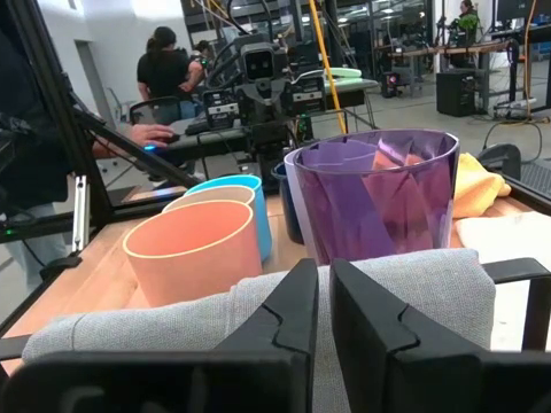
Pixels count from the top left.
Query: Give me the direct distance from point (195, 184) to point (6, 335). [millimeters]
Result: about 406 millimeters
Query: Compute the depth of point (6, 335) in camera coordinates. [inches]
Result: about 18.3 inches
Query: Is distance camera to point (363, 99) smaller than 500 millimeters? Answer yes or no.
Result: no
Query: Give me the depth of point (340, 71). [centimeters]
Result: about 121.1 centimeters
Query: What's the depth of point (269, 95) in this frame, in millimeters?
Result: about 531 millimeters
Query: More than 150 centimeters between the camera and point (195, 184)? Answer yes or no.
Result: no
